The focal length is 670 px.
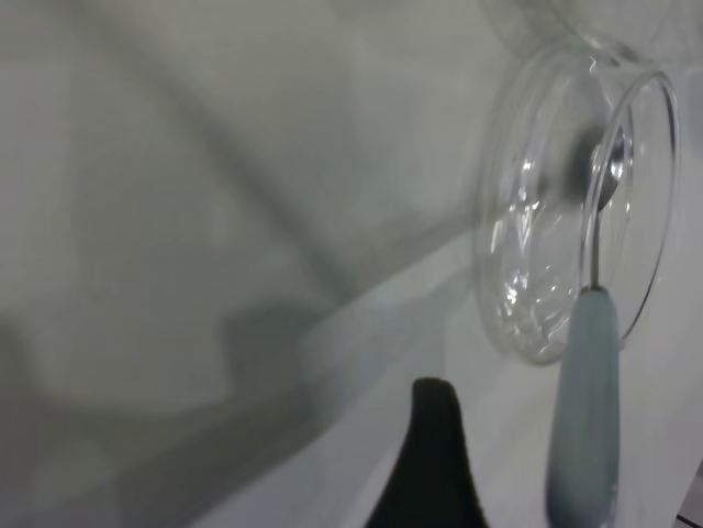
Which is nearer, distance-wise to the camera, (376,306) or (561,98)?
(376,306)

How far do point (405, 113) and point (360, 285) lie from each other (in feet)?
0.123

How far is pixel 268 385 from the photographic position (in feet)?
0.405

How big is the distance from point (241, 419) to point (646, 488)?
0.330m

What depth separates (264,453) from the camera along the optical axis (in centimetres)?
12.6

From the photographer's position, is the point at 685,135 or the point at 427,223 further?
the point at 685,135

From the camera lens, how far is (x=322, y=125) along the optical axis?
12.3 centimetres

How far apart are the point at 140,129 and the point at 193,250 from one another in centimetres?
2.0

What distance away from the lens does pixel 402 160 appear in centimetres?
14.4

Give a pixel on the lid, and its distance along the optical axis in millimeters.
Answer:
(527,275), 203 millimeters

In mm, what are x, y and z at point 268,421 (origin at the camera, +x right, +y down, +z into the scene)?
(-17, 28, 125)

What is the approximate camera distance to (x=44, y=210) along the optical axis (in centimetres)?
8.6

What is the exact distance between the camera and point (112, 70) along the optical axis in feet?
0.295

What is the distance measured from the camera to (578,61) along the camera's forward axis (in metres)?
0.203

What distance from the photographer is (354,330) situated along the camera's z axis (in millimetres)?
141

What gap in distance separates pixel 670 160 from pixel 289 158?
0.238m

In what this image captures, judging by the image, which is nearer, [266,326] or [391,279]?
[266,326]

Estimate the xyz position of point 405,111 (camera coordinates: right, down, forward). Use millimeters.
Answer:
(10, -34, 142)
